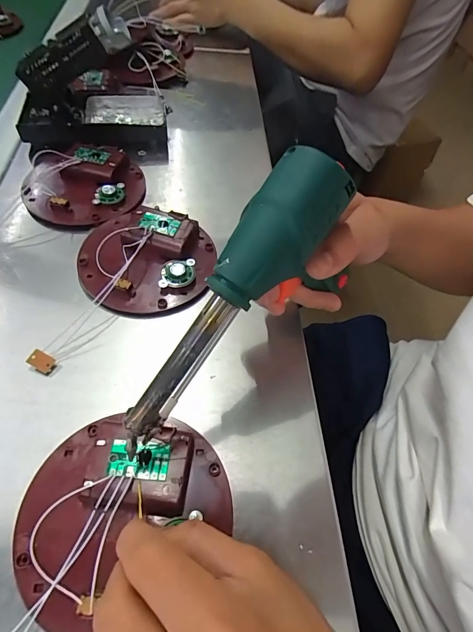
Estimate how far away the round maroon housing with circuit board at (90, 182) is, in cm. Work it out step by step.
Opposite edges: (21, 187), (146, 187)
True size ≈ 13.0 cm
Size in the image = 146 - 21 = 125 px
Focal length ≈ 360 px
Depth = focal length · true size / size in the image = 360 · 13.0 / 125 = 37.4 cm
